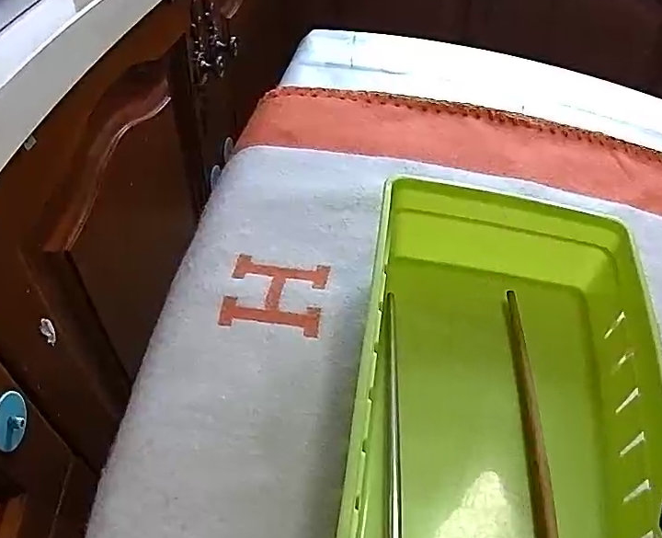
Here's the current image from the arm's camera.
As far as I can tell, the spot at pixel x=365, y=280 is 27.1 cm from the camera.
As far as I can tell, the spot at pixel x=121, y=351 is 45.2 cm from the camera.
As far as I can tell, the spot at pixel x=17, y=446 is 29.4 cm from the camera.
As far as I can tell, the spot at pixel x=529, y=229 is 25.8 cm from the camera.
As far as I can tell, the spot at pixel x=222, y=297 is 26.2 cm from the camera.
As far as I can tell, the spot at pixel x=96, y=530 is 18.7 cm from the camera.
